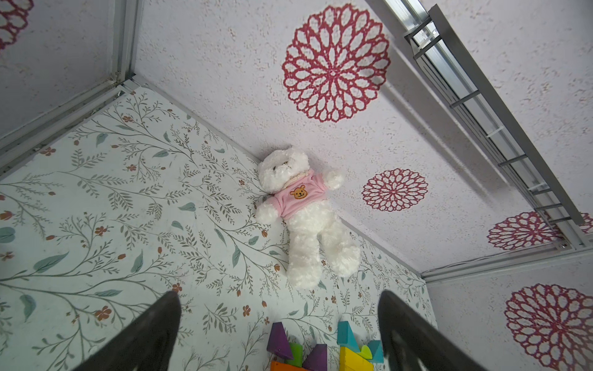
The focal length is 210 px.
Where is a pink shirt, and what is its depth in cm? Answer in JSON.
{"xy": [305, 191], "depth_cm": 48.0}
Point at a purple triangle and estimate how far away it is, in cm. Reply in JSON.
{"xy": [279, 347], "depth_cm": 34.6}
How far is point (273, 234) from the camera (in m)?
0.479
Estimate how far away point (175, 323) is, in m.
0.077
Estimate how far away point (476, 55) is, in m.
0.355
